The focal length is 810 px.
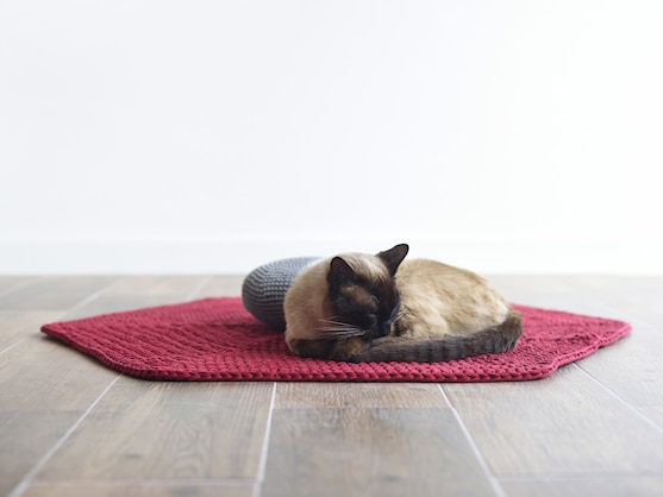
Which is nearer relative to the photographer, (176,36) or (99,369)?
(99,369)

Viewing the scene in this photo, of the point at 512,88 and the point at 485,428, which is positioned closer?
the point at 485,428

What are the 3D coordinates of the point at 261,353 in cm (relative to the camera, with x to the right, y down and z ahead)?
(-19, 29, 223)

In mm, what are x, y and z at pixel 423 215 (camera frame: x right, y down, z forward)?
(441, -158, 3907)

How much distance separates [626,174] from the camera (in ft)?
12.8

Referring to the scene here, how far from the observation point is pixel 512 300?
3.28m

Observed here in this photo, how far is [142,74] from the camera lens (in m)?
3.80

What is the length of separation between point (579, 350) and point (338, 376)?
74cm

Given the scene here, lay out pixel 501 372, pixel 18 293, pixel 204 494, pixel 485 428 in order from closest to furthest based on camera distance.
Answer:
pixel 204 494 < pixel 485 428 < pixel 501 372 < pixel 18 293

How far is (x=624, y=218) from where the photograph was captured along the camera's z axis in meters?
3.96

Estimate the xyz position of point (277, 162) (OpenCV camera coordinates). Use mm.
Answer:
(-254, -410, 3858)

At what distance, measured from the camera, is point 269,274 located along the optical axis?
8.22 ft

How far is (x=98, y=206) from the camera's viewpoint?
3.87 metres

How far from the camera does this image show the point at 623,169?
3907mm

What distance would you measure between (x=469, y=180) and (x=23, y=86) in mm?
2148

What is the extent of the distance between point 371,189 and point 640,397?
2.14m

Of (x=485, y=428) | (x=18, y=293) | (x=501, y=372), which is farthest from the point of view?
(x=18, y=293)

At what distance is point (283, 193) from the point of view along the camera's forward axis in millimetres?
3884

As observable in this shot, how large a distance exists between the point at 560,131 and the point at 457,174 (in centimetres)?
53

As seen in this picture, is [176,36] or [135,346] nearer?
[135,346]

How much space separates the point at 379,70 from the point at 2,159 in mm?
1822

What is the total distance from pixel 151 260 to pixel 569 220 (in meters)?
2.03

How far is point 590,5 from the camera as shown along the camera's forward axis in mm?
3808
